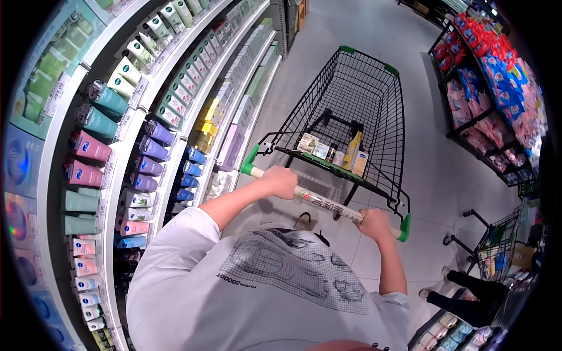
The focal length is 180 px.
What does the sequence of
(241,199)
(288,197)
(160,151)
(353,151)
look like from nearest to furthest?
(241,199) < (288,197) < (160,151) < (353,151)

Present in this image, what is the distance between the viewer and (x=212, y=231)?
0.330m

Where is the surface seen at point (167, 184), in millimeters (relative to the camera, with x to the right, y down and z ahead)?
(-480, 32, 656)

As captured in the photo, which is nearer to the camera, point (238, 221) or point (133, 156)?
point (133, 156)

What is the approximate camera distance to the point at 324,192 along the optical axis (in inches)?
54.78

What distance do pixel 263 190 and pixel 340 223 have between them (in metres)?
1.139

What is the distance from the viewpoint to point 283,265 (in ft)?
0.766

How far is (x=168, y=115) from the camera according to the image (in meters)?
0.567

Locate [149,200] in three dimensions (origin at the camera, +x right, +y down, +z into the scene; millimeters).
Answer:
(-541, 98, 597)

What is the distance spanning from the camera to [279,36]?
130.4 cm

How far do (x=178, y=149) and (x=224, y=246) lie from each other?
600 millimetres

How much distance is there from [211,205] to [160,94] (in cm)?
46.3

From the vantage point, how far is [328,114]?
102.3 centimetres

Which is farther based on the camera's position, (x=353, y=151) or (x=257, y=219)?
(x=257, y=219)

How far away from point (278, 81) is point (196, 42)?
1.211 m

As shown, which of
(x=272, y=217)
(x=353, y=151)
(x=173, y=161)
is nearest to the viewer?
(x=173, y=161)

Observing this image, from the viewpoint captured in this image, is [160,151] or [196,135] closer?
[160,151]

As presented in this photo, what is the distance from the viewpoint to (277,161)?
1.434 m

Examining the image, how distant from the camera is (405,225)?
441mm

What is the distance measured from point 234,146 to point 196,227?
0.988 m

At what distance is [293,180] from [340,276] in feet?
0.818

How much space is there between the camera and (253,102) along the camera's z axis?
1.320m

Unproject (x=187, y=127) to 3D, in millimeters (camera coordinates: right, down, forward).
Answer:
(-407, -219, 697)
